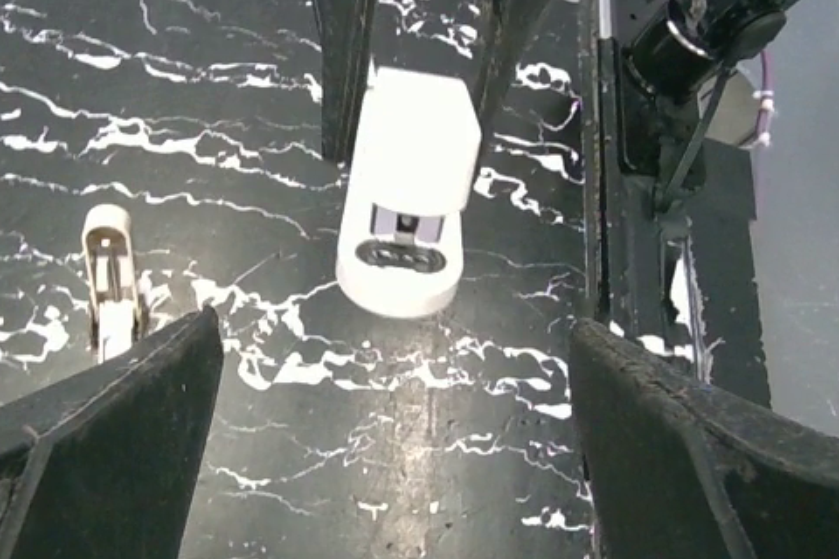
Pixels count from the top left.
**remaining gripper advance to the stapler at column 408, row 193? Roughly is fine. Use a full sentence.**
The gripper's remaining advance to be level with the stapler at column 408, row 193 is 0.01 metres.

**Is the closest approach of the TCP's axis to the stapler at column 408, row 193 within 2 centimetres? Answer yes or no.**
No.

